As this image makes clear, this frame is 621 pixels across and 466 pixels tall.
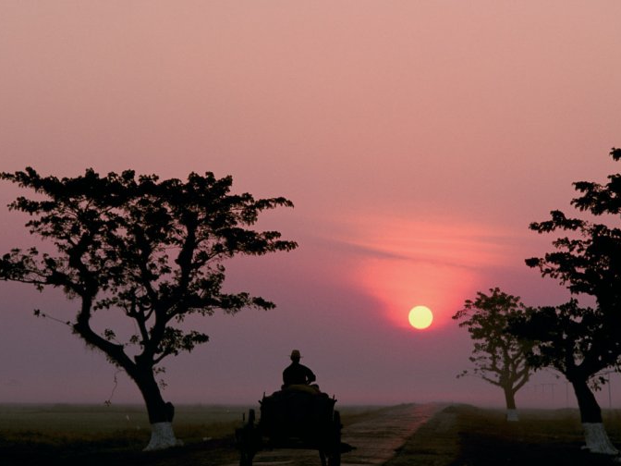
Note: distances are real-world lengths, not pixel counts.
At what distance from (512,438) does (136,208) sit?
83.7 feet

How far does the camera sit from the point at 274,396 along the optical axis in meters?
19.8

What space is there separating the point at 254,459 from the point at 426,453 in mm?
7453

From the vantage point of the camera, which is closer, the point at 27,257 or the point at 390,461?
the point at 390,461

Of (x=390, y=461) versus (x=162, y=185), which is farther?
(x=162, y=185)

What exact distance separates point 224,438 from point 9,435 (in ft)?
48.0

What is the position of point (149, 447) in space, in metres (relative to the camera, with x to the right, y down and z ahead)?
(-7.28, 9.67, 39.19)

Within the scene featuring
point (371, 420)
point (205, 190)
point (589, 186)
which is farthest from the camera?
point (371, 420)

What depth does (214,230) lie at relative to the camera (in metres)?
41.9

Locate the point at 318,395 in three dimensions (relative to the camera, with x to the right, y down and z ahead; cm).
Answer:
(18, 373, 1976)

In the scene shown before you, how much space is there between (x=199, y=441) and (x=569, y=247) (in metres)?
21.9

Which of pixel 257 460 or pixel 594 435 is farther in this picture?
pixel 594 435

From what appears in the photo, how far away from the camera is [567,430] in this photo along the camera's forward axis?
66142 mm

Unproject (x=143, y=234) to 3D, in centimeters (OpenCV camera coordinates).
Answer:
(-775, 7, 4053)

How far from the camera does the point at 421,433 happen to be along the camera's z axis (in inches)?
1927

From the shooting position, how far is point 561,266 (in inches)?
1425

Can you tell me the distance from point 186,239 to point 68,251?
5.37 m

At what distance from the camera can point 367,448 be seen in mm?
34164

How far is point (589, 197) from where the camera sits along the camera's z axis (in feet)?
114

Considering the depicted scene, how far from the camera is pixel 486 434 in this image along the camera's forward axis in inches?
2060

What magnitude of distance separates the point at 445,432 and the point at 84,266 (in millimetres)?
24015

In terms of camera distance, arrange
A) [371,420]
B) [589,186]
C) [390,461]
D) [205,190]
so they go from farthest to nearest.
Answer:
[371,420] → [205,190] → [589,186] → [390,461]

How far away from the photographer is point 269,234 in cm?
4311
